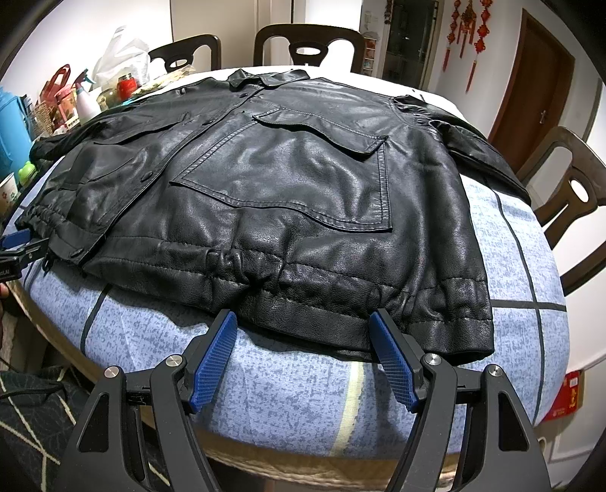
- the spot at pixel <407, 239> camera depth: 0.139 metres.
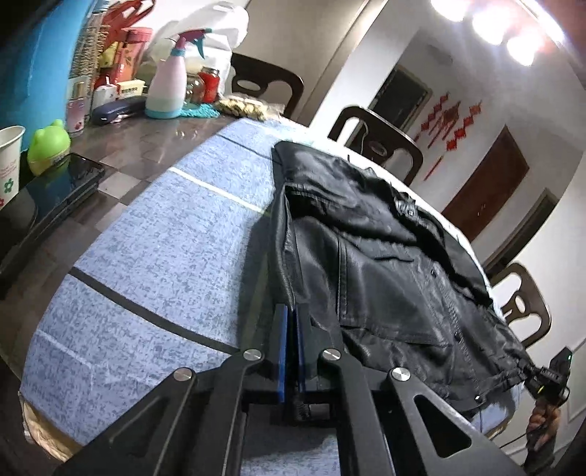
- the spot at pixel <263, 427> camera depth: 0.098 metres.
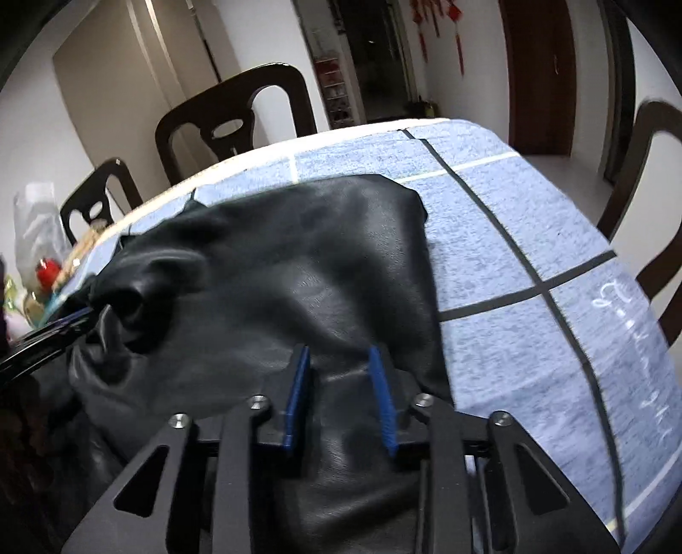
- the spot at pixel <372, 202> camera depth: 0.158 metres.
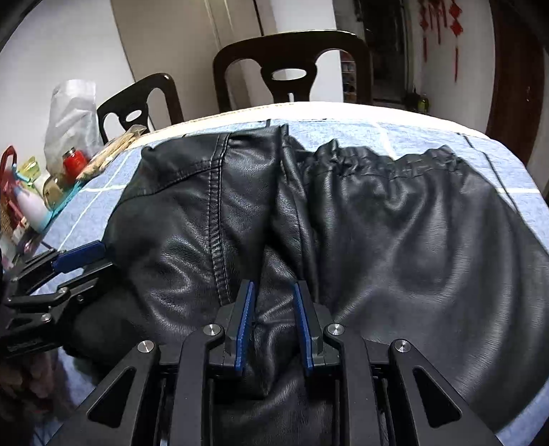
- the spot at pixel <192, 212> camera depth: 0.141 metres.
